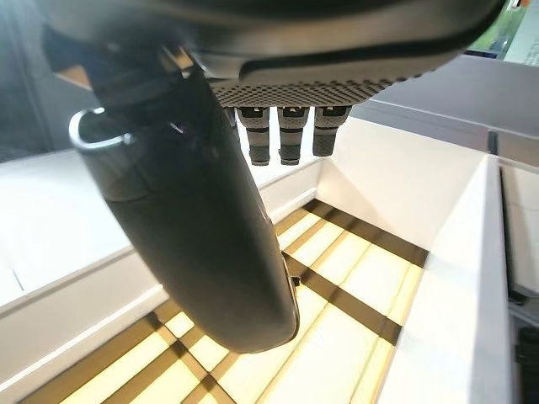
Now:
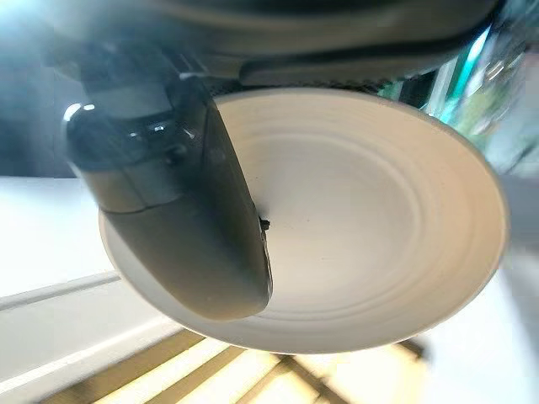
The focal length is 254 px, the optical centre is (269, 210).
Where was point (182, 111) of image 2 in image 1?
on the gripper
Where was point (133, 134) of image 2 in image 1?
moved
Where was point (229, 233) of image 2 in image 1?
on the gripper
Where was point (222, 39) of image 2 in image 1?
on the gripper
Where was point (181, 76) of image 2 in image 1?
on the gripper
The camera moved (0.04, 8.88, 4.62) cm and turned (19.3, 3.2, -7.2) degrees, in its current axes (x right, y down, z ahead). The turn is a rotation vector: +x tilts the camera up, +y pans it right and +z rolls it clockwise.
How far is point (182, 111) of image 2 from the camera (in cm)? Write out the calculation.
Match in image 1: it moves with the camera, so can't triangulate
Depth ≈ 5.2 cm
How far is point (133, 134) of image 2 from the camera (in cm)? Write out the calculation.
Match in image 1: it moved, so can't triangulate
Depth ≈ 4.8 cm
